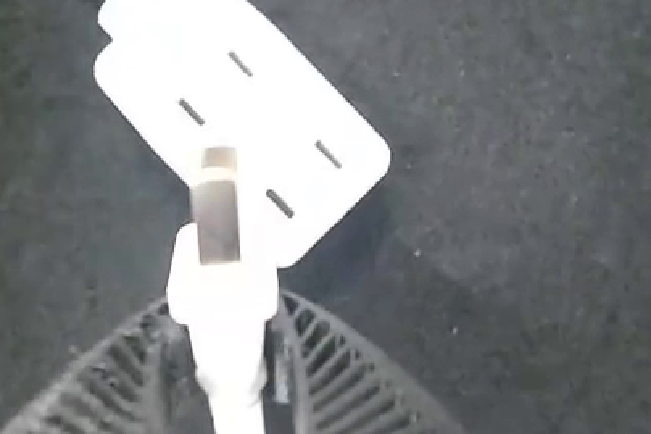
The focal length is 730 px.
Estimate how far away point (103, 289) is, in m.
0.142
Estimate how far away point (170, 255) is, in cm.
14.3
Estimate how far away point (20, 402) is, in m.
0.142
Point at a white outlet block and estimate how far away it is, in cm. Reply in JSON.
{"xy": [197, 66], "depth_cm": 12.1}
